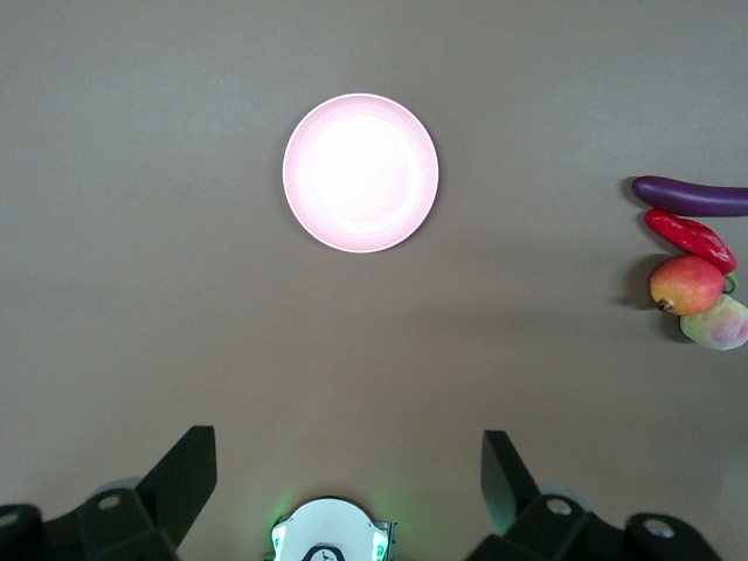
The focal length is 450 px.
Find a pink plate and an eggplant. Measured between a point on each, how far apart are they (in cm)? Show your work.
Pink plate: pixel (359, 163), depth ≈ 59.3 cm
Eggplant: pixel (686, 199), depth ≈ 57.6 cm
Offset across the image ≈ 42.4 cm
Depth offset = 59.3 - 57.6 = 1.7 cm
Total distance = √(offset across the image² + depth offset²) = √(42.4² + 1.7²) = 42.4 cm
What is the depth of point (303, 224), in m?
0.60
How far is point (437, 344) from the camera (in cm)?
65.9
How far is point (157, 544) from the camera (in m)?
0.08
